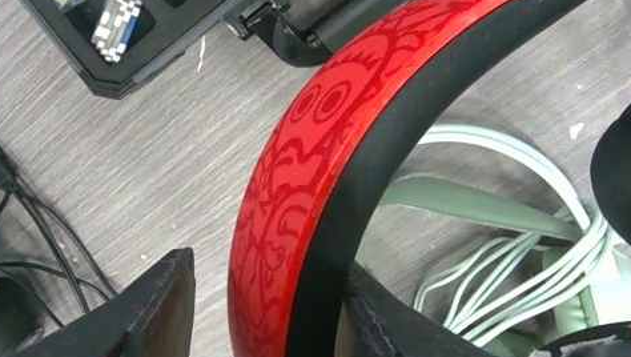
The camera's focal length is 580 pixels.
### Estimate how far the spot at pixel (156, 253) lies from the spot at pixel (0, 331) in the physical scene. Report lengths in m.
Roughly 0.117 m

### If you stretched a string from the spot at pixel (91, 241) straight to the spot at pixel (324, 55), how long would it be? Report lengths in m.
Roughly 0.225 m

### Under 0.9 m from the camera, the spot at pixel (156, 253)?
Yes

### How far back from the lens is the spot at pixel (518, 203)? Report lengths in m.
Roughly 0.358 m

